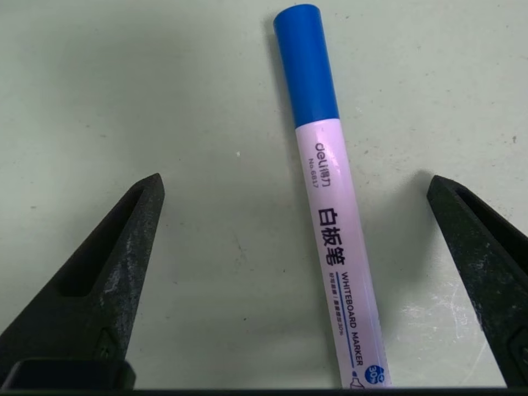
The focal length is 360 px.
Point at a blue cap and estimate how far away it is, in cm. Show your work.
Pixel: (297, 21)
Endpoints: (284, 69), (327, 59)
Size in pixels = √((327 − 284)² + (69 − 59)²) = 44 px
Real size ≈ 1.4 cm
Depth = focal length × real size ÷ size in pixels = 360 × 1.4 ÷ 44 = 11.5 cm
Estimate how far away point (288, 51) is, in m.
0.114
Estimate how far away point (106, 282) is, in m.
0.077
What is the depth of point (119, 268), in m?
0.083
